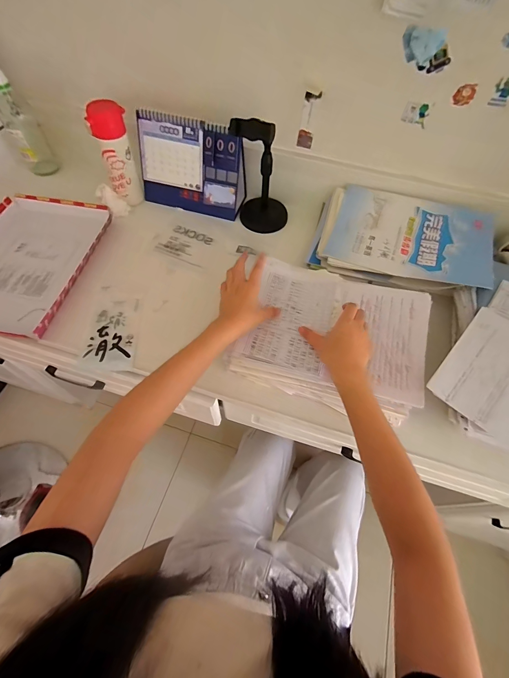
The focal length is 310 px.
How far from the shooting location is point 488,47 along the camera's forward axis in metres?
0.463

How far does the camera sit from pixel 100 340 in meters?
0.554

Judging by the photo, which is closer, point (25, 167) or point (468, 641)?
point (468, 641)

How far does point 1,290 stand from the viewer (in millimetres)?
592

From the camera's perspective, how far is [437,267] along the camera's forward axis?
56.3 centimetres

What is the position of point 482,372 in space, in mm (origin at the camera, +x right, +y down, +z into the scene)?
(329, 48, 447)

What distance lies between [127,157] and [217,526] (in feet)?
2.501

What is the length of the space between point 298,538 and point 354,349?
41.1 cm

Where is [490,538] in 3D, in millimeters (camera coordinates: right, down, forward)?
(783, 661, 1026)

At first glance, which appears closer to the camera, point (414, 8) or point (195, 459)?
point (414, 8)

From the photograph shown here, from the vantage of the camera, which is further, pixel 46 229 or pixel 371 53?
pixel 46 229

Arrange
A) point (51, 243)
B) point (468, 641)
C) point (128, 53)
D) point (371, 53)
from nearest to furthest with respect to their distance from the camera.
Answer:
point (468, 641) < point (371, 53) < point (128, 53) < point (51, 243)

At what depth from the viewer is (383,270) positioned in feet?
1.925

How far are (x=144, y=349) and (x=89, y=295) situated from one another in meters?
0.162

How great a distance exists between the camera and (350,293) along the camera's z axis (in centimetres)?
55.4

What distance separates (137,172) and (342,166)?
0.447 metres

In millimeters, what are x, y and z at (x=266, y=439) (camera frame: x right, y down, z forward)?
(28, 232, 720)

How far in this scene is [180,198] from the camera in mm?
713

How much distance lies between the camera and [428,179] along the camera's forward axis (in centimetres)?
63.4

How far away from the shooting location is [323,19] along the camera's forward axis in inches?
18.74

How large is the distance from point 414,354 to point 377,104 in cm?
45.1

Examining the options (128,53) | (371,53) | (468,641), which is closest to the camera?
(468,641)

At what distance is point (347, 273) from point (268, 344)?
0.238 meters
